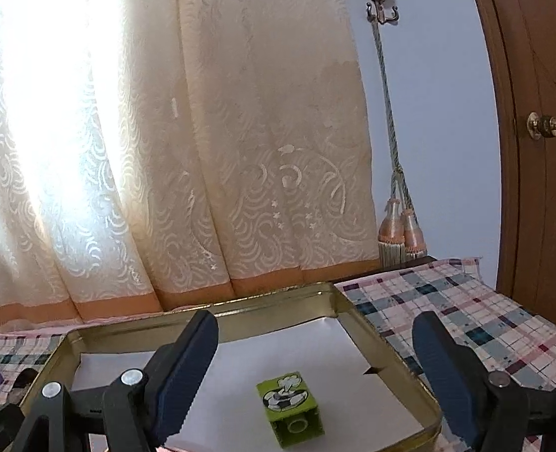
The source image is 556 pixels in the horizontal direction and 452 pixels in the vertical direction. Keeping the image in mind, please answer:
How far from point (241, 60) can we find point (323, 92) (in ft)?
0.34

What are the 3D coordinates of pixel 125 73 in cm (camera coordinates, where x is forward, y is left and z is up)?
(30.9, 19.0, 18.3)

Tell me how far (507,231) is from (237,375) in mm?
600

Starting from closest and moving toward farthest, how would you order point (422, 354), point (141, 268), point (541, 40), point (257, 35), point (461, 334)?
point (422, 354) < point (461, 334) < point (257, 35) < point (141, 268) < point (541, 40)

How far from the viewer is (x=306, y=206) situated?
381 millimetres

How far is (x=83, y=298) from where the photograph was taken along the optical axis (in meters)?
0.37

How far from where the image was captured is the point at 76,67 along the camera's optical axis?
0.28 metres

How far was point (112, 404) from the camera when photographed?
60mm

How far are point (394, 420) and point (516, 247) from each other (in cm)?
59.2

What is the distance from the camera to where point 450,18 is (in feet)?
1.33

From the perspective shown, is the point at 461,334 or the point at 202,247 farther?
the point at 202,247

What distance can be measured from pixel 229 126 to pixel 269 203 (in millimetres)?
102

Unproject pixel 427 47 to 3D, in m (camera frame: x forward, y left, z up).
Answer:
(0.412, -0.243, 0.305)

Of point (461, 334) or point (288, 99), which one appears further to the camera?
point (288, 99)

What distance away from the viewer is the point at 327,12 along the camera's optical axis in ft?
1.01

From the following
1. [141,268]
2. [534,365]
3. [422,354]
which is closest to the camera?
[422,354]

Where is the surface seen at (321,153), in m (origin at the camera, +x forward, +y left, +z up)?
(0.362, -0.052, 0.087)

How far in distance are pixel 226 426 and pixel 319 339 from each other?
0.12 metres

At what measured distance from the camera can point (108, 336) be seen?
272mm

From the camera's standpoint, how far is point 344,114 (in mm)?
351

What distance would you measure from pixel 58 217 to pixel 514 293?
89.4cm

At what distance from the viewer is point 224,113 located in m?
0.33

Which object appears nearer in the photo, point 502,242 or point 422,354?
point 422,354
